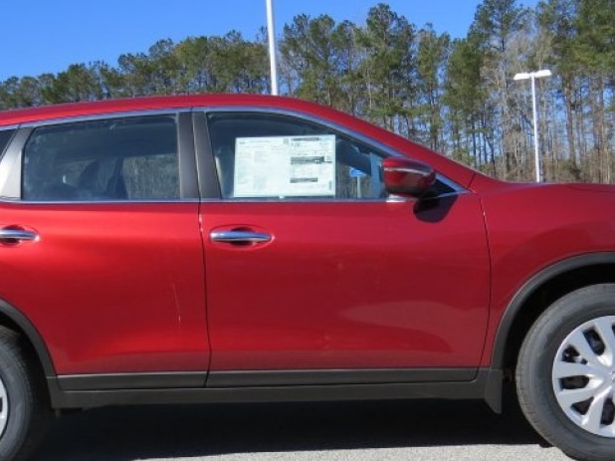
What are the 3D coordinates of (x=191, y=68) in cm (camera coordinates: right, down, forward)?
(-730, -1019, 4899)

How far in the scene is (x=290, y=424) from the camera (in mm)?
4636

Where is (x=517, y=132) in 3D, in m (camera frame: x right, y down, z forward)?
(13.89, -6.43, 51.74)

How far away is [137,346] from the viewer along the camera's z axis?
3646 millimetres

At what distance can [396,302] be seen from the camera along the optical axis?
3.61m

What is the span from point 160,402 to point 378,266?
123 centimetres

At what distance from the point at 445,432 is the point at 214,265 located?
5.60ft

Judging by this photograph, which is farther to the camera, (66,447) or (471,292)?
(66,447)

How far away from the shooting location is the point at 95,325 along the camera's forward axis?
11.9ft

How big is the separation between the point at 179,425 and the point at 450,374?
1.88m

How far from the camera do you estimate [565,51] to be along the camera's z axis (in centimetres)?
4963

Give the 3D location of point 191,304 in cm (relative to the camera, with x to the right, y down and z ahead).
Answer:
(-54, 34, 361)

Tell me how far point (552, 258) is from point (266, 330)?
1.37 m

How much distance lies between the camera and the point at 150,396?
369 cm

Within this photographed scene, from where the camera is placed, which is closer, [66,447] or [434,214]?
[434,214]

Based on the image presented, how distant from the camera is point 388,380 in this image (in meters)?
3.66

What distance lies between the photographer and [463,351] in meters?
3.65

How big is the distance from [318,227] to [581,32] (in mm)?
49404

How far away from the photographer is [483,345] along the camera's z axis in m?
3.64

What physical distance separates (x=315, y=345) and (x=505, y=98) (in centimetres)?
4846
